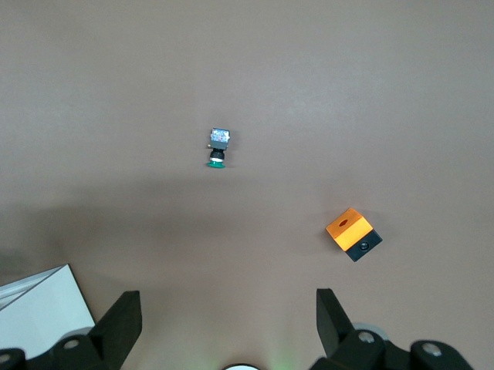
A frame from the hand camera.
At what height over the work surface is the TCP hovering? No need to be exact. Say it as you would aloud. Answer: forty-eight centimetres
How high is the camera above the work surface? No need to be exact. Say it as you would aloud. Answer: sixty-three centimetres
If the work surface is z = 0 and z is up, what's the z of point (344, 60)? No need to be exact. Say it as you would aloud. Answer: zero centimetres
